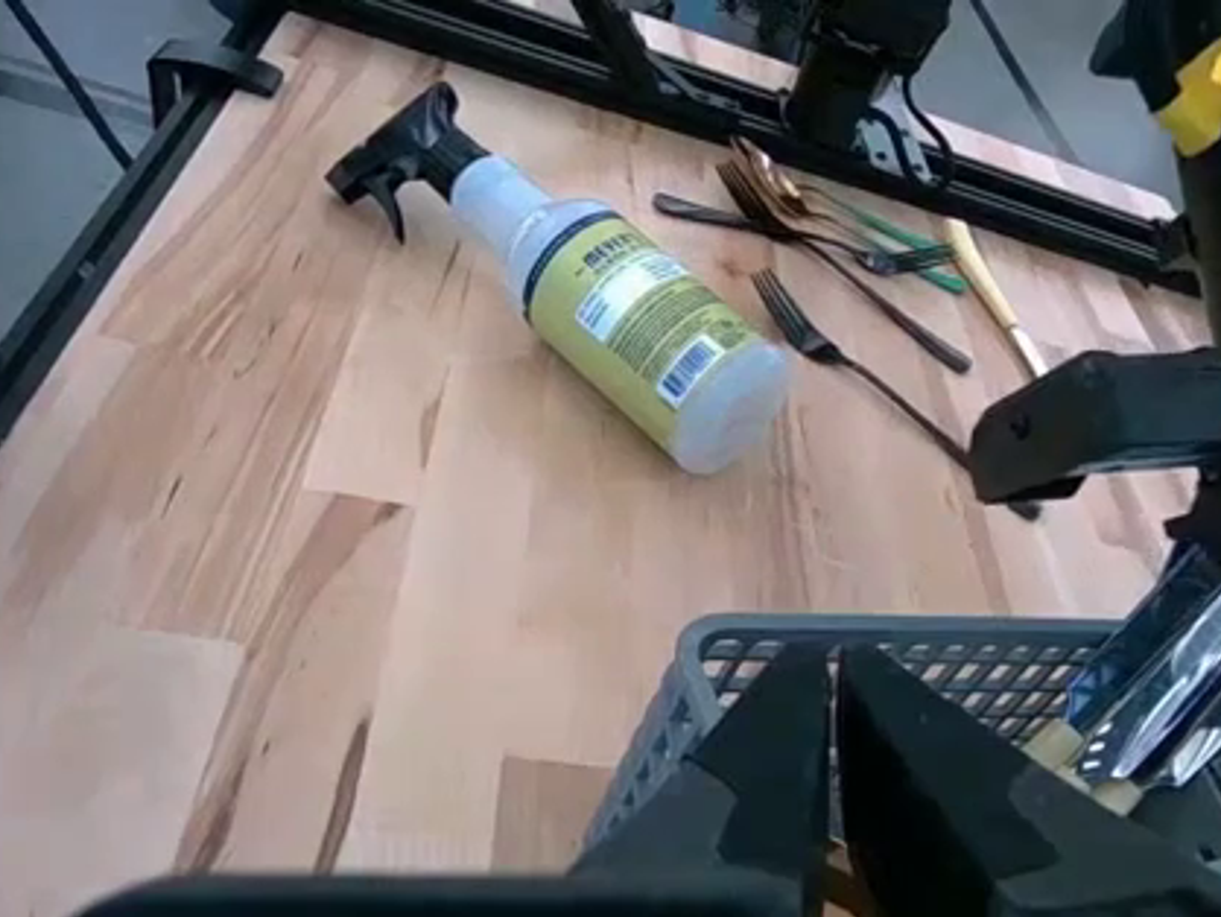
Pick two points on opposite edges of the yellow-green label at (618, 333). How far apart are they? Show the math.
True size ≈ 6.4 cm
Opposite edges: (583, 375), (679, 265)
Size in the image = √((679 − 583)² + (375 − 265)²) = 146 px
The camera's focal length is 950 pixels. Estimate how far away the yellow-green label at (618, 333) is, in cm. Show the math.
Depth = focal length × true size ÷ size in the image = 950 × 6.4 ÷ 146 = 41.6 cm
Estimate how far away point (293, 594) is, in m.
0.330
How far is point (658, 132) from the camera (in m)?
0.645
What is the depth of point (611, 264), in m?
0.416
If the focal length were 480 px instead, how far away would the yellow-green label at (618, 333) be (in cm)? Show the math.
Depth = focal length × true size ÷ size in the image = 480 × 6.4 ÷ 146 = 21.0 cm
